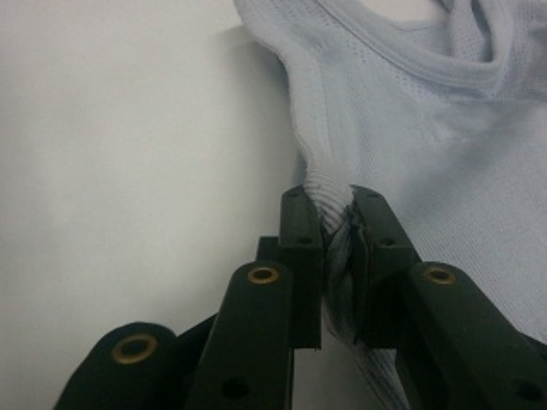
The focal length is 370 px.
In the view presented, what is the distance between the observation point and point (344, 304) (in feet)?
0.304

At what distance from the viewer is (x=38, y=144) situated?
0.201m

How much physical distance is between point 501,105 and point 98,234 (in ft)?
0.702

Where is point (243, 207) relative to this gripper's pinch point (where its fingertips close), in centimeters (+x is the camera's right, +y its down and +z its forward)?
(-3.0, -0.1, 6.4)

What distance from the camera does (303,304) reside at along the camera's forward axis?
3.24 inches

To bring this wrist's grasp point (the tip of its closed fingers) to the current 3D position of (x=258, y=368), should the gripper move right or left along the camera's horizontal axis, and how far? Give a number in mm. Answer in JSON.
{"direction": "left", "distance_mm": 19}

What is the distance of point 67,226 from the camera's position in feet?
0.565

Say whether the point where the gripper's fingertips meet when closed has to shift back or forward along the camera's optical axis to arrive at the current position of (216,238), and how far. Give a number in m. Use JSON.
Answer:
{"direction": "forward", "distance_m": 0.055}

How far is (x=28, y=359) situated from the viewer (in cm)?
14.1

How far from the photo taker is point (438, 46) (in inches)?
8.59

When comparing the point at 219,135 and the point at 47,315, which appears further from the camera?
the point at 219,135

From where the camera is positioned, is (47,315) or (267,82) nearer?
(47,315)

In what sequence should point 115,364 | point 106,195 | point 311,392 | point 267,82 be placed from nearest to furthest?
point 115,364 < point 311,392 < point 106,195 < point 267,82

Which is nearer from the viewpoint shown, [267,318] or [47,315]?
[267,318]

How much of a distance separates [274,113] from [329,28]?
0.053m

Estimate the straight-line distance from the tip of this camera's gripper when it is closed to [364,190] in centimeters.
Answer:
1.3

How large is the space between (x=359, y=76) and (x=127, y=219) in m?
0.134

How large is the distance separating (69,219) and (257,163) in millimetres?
90

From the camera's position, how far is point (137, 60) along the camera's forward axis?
0.238 m

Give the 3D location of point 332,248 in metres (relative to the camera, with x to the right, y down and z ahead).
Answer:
(0.016, 0.011, 0.097)

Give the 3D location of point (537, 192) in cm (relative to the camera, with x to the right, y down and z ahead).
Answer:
(12.3, -0.6, 16.4)

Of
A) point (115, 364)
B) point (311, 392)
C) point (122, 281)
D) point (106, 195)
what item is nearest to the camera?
point (115, 364)

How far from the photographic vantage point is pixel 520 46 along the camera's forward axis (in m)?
0.214

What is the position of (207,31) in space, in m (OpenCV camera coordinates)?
(-0.044, -0.118, 0.254)

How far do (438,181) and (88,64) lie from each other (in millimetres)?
218

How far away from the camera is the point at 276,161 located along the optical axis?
189 mm

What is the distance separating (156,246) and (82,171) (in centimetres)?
6.1
